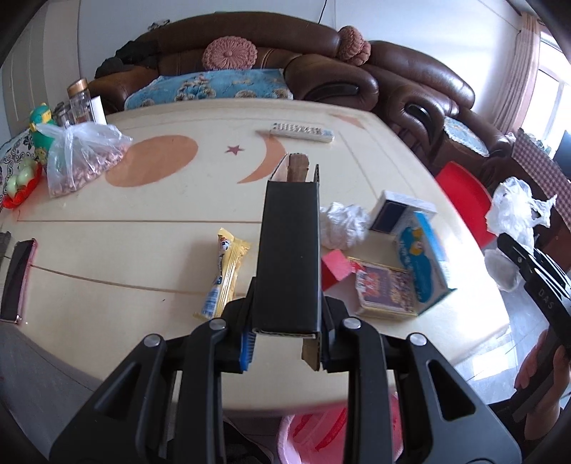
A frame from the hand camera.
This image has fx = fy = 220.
Which object lies further away from the lens, the crumpled white paper ball at x=343, y=225 or the flat printed box at x=387, y=293?
Answer: crumpled white paper ball
Along the viewing direction, how far away is the spot at pixel x=267, y=387 in centimetres? Digits only.
Answer: 16.1
Of the two, the blue carton at x=425, y=264 and the table at x=125, y=232, which is closest to the camera?
Answer: blue carton
how far is the spot at pixel x=153, y=187 from the crumpled white paper ball at x=343, y=225 in real life
(in centimetres) Digits only.
Answer: 30.0
Who's farther from the camera here, the remote at x=302, y=131 or the yellow snack wrapper at x=225, y=275?
Answer: remote
Distance of the long black cardboard box at x=289, y=250 from the lens in centimetres? Digits only.
Answer: 8.9
